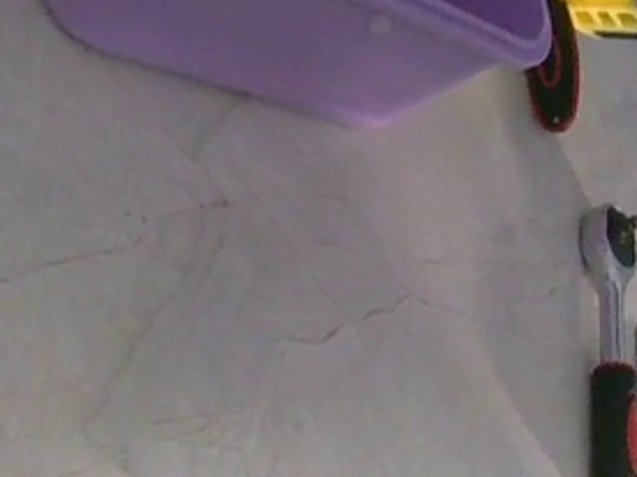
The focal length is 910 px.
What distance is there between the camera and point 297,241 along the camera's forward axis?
0.295 meters

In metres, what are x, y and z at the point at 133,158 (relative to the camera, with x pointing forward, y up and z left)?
(0.262, 0.022, 0.053)

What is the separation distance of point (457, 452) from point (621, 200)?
0.687 ft

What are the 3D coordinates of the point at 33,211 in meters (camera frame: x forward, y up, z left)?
(0.234, 0.007, 0.073)

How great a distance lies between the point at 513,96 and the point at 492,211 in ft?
0.235

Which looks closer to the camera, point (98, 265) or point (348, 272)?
point (98, 265)

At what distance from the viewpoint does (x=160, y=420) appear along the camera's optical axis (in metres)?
0.237

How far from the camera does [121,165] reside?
25.9 cm

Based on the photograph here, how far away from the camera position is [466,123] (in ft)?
1.278

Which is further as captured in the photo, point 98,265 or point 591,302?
point 591,302

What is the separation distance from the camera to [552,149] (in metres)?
0.435

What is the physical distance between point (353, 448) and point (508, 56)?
12.9cm

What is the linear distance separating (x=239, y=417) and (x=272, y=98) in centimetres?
10.6

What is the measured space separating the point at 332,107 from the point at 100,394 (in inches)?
5.17

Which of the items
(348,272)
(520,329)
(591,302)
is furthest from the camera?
(591,302)

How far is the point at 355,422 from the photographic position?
28.4cm

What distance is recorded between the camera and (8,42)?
24.7 centimetres

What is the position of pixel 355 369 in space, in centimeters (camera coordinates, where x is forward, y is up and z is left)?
(29.3, -4.3, -1.2)

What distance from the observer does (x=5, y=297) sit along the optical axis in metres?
0.220

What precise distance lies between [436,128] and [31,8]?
17.3 cm

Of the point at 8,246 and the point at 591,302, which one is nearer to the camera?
the point at 8,246

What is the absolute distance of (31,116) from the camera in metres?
0.243

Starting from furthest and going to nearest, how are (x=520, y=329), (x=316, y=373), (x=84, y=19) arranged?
(x=520, y=329) → (x=316, y=373) → (x=84, y=19)
